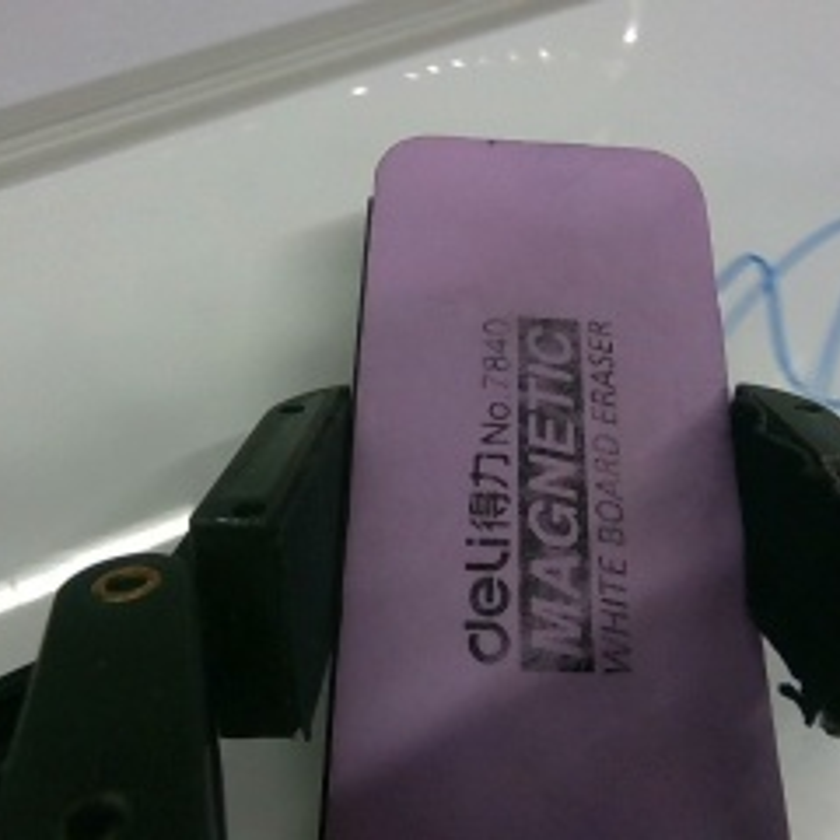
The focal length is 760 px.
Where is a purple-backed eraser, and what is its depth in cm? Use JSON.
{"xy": [554, 712], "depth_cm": 7.7}
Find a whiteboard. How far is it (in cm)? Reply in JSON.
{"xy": [12, 362], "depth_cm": 12.8}
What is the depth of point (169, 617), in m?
0.062
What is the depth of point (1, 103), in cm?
15.9
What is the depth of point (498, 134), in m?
0.154
